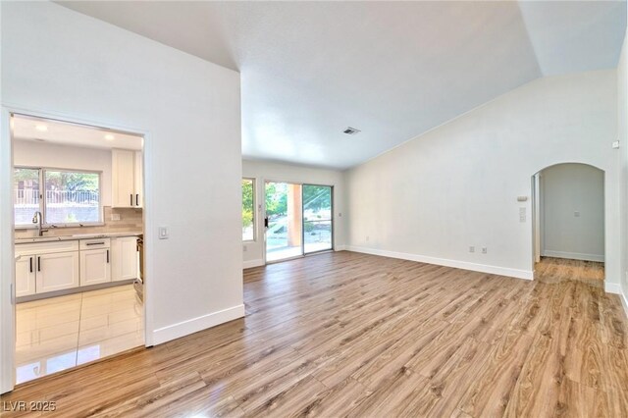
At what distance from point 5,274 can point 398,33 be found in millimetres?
4242

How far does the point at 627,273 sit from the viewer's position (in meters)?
3.27

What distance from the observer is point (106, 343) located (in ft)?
8.42

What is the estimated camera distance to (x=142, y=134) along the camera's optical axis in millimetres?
2459

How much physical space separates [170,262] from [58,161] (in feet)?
12.5

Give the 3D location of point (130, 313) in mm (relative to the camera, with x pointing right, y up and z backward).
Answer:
(-2426, -1378, -3346)

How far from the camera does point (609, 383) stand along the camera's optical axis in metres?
1.92

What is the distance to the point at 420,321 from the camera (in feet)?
9.84

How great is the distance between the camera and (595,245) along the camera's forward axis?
238 inches

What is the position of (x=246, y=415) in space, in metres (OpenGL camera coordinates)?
(-0.44, -1.34, -1.65)

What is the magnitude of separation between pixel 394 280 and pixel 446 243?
193cm

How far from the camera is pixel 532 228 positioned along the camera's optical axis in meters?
4.69

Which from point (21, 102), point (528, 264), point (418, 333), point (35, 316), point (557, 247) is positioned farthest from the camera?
point (557, 247)

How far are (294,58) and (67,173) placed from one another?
4675 millimetres

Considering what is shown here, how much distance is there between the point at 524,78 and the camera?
438 centimetres

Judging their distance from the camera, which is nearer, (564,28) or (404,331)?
(404,331)

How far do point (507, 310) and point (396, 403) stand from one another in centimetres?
248

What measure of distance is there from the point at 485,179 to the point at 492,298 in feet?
8.44

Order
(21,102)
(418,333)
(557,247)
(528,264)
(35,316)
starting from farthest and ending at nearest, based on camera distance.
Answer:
(557,247) → (528,264) → (35,316) → (418,333) → (21,102)

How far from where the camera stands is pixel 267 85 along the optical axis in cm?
343

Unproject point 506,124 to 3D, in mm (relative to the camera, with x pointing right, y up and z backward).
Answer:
(3708, 1632, -4879)

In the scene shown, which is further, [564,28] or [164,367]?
[564,28]

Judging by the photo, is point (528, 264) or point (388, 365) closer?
point (388, 365)
